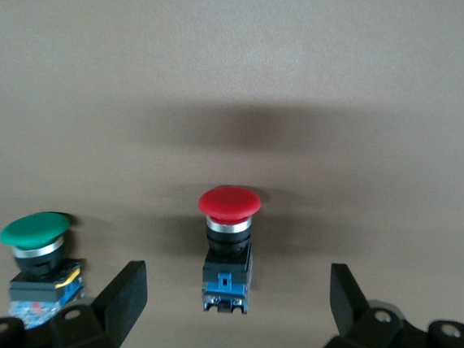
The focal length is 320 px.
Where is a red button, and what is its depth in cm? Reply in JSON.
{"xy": [228, 204], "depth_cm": 19.3}
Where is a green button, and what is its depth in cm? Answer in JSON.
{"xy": [33, 232], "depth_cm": 20.7}
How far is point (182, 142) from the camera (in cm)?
21.6
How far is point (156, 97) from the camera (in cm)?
20.9
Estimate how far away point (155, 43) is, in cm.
20.2
